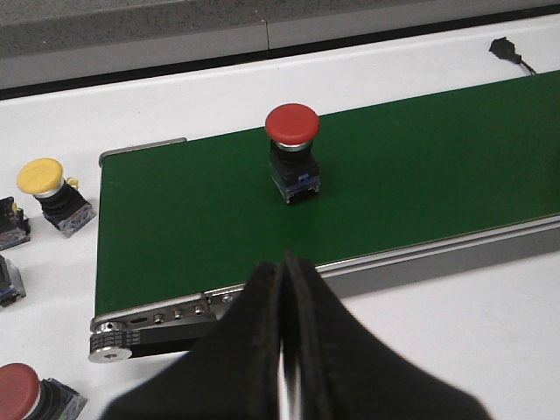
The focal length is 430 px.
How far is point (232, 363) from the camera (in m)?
0.069
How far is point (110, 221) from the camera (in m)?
0.344
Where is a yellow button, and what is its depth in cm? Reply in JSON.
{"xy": [39, 177], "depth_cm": 36.7}
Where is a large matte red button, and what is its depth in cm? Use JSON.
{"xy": [292, 122], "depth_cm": 29.1}
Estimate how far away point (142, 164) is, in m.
0.376
